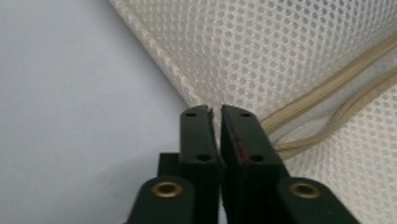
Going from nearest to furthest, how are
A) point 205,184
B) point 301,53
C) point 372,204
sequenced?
point 205,184
point 372,204
point 301,53

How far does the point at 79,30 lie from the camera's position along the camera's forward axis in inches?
6.89

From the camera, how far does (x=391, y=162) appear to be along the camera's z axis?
142 mm

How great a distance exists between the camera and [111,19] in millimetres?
182

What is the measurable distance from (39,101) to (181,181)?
100 mm

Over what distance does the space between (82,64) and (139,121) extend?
0.04 m

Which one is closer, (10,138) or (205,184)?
(205,184)

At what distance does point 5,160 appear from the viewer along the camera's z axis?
0.13 metres

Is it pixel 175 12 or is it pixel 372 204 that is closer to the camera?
pixel 372 204

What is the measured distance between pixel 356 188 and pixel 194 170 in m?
0.08

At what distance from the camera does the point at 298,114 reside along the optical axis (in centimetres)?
14.4

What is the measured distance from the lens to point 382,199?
12.7cm

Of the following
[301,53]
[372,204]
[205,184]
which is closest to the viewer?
[205,184]

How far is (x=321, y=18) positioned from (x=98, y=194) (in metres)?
0.12

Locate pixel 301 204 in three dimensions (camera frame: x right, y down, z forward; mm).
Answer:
(20, 18, 68)

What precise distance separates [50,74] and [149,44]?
1.88 inches

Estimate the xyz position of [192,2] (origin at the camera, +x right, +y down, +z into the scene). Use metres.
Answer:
(-0.003, -0.050, 0.159)

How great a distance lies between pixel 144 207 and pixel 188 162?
0.63 inches

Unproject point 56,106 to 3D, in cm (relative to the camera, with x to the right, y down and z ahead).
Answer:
(-6.1, -0.2, 14.7)

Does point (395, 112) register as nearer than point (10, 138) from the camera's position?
No

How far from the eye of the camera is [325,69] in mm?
161

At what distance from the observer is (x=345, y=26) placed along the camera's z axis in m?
0.17

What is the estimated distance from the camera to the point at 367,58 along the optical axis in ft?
0.57
